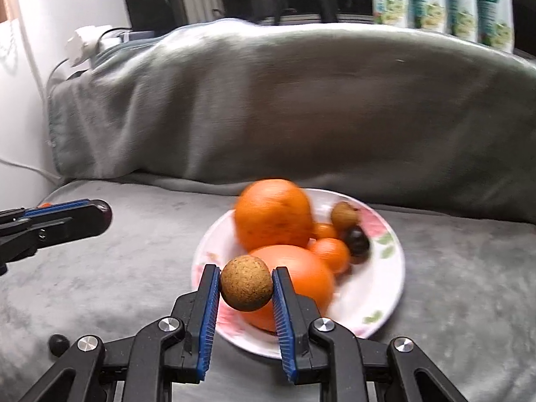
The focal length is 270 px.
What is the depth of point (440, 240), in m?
0.222
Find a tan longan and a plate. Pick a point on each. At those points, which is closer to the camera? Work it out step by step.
Tan longan: pixel (246, 282), depth ≈ 10.7 cm
Plate: pixel (388, 279), depth ≈ 18.3 cm
Depths: 10.7 < 18.3
Closer to the camera: tan longan
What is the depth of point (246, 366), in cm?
17.5
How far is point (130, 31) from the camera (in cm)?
33.4
